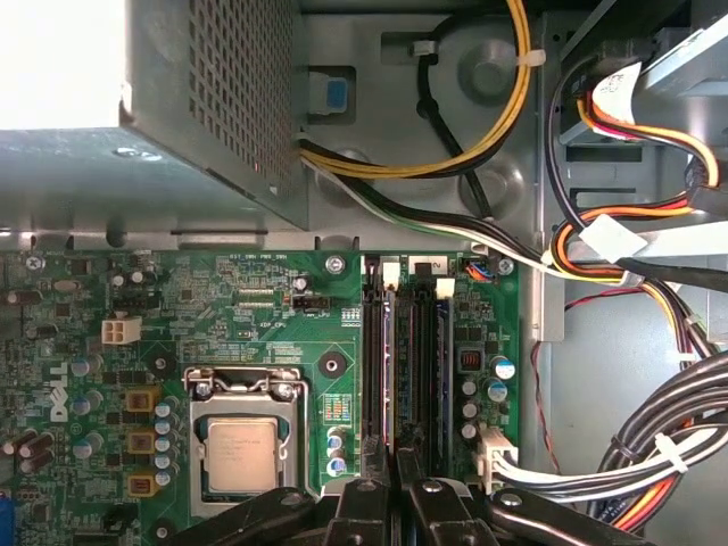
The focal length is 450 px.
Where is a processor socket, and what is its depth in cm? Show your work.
Pixel: (242, 449)
Opposite edges: (206, 456), (278, 456)
Apparent span = 278 - 206 = 72 px
Real span ≈ 3.1 cm
Distance from the camera = focal length · real span / apparent span = 450 · 3.1 / 72 = 19.4 cm
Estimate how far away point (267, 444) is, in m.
0.19
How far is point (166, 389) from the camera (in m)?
0.20
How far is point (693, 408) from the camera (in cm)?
13.8
